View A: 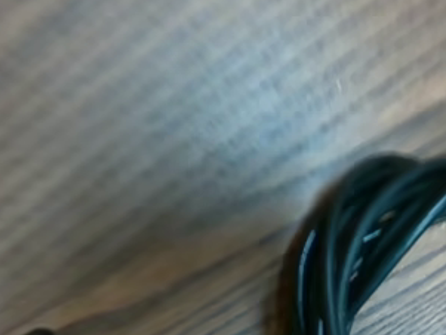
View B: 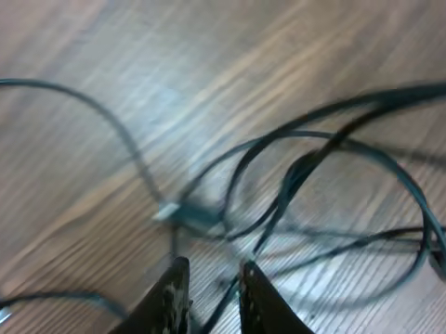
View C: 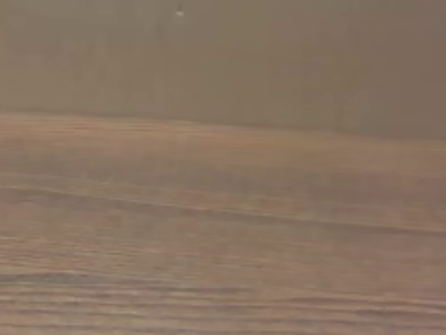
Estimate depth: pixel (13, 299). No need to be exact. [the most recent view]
37cm.
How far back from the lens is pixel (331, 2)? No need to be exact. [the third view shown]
61cm.
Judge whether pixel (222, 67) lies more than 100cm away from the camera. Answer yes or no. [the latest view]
No.
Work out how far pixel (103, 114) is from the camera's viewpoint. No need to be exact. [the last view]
63cm.
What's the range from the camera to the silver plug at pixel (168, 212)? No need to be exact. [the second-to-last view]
23cm.
